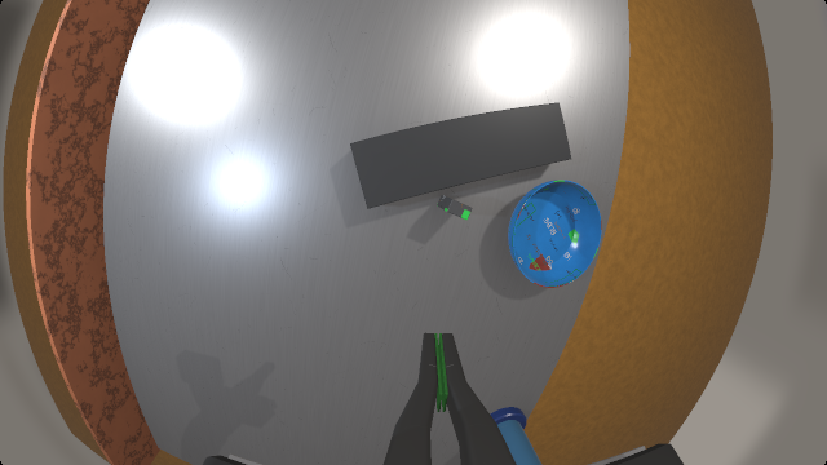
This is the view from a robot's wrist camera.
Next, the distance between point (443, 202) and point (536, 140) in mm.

approx. 135mm

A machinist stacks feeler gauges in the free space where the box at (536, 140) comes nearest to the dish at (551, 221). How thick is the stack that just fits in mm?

approx. 21mm

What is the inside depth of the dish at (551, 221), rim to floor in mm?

approx. 41mm

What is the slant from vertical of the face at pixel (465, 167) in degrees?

approx. 90°

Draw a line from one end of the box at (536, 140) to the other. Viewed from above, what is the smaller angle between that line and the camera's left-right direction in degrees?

approx. 14°

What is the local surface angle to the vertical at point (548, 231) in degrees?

approx. 90°

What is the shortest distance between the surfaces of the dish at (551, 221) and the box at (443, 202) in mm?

approx. 61mm

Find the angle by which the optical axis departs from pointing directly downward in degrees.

approx. 13°

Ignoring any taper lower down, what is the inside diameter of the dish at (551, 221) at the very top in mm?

approx. 138mm

